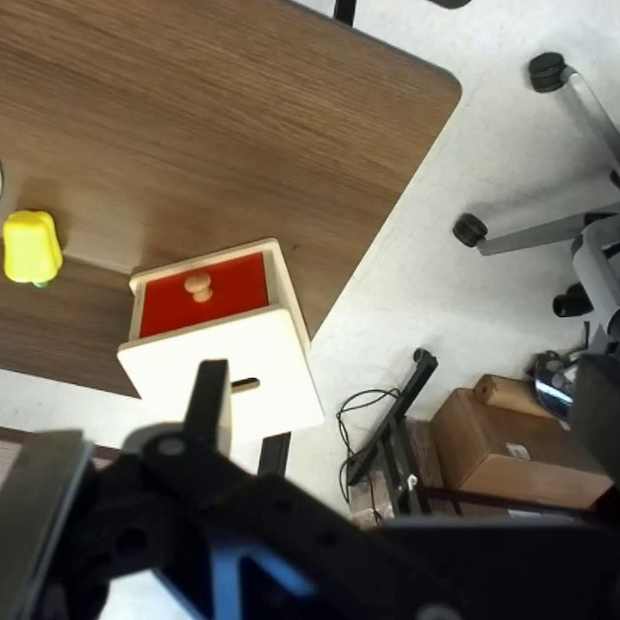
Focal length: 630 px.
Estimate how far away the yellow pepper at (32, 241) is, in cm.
53.6
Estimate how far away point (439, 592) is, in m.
0.074
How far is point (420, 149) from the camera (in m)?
0.549
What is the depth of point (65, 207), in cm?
55.4
